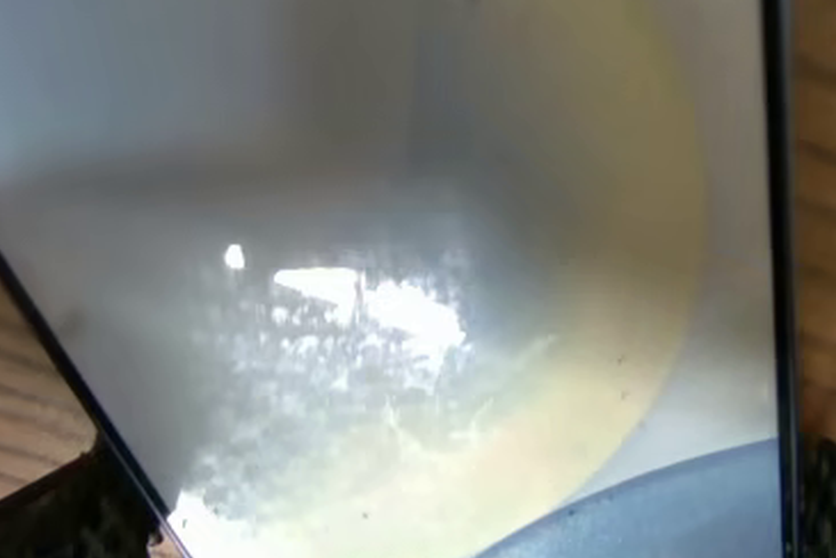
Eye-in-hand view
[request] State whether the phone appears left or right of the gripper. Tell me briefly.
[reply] Left.
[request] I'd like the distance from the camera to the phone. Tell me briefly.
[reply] 7.0 cm from the camera.
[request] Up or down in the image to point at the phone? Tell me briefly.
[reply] Up, as the camera sees it.
